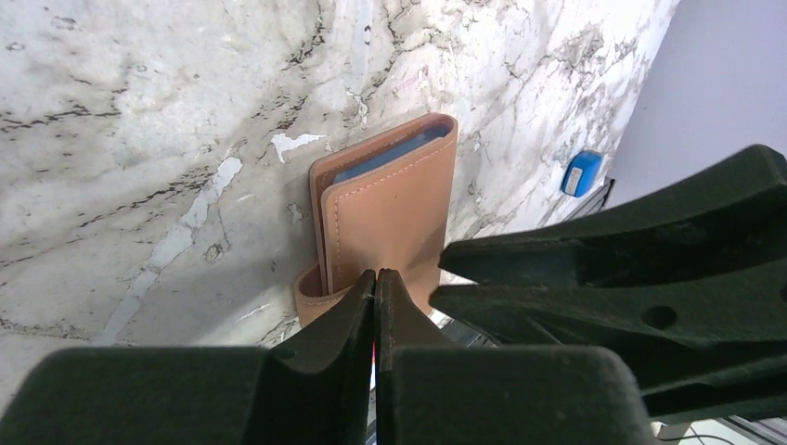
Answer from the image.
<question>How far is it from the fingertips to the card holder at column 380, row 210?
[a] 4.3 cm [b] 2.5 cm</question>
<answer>[b] 2.5 cm</answer>
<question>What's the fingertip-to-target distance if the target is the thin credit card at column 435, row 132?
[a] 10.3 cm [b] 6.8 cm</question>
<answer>[b] 6.8 cm</answer>
